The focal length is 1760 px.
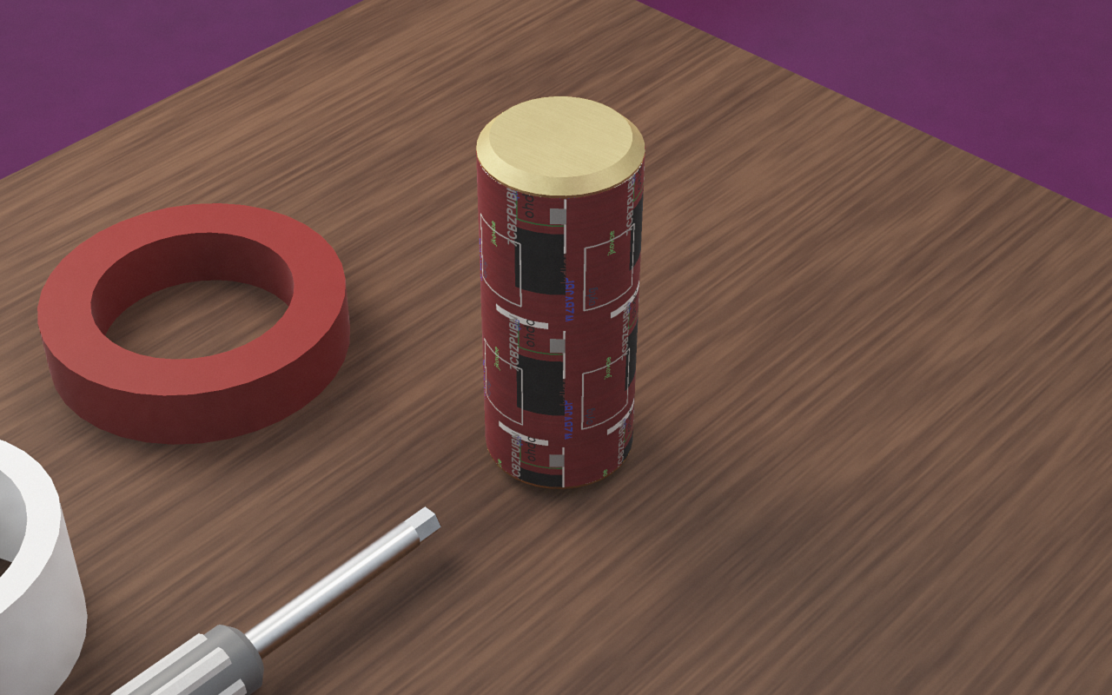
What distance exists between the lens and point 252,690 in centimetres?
54.3

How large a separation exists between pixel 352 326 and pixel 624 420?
0.133 metres

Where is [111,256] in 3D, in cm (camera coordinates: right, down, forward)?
(-17.2, -3.5, 68.4)

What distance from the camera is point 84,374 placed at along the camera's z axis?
24.86 inches

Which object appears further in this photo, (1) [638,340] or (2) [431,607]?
(1) [638,340]

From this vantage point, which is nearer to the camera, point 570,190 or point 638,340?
point 570,190

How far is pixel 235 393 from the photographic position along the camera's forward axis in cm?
62.9

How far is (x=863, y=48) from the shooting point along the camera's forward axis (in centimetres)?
240.7

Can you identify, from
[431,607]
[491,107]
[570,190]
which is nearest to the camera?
[570,190]

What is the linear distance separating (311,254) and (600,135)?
0.573ft

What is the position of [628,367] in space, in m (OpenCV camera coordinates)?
(0.025, 0.007, 0.598)

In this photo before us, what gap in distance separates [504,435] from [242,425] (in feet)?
0.328

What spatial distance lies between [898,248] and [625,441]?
0.575ft

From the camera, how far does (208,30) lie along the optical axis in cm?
243.7

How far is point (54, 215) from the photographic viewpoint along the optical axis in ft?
2.442

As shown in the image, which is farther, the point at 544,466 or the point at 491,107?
the point at 491,107

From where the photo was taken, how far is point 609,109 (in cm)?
56.3

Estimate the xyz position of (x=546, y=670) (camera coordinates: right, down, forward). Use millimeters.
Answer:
(-3, 103, 561)

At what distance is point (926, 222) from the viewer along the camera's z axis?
74.2 cm

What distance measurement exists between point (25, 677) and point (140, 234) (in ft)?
0.702

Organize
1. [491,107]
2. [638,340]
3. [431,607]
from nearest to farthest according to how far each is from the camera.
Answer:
[431,607], [638,340], [491,107]

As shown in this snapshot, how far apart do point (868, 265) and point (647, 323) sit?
99 mm

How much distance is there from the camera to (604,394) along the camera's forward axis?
23.38 inches
